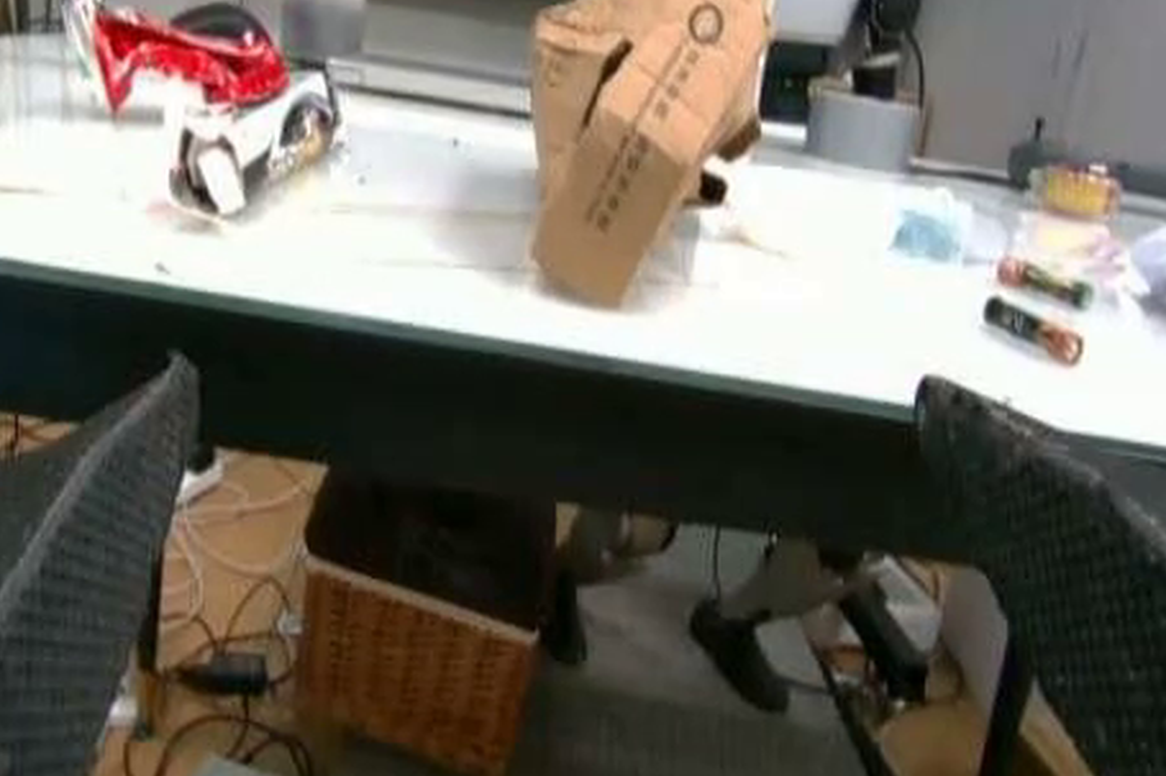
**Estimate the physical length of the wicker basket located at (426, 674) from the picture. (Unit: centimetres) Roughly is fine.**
29 cm

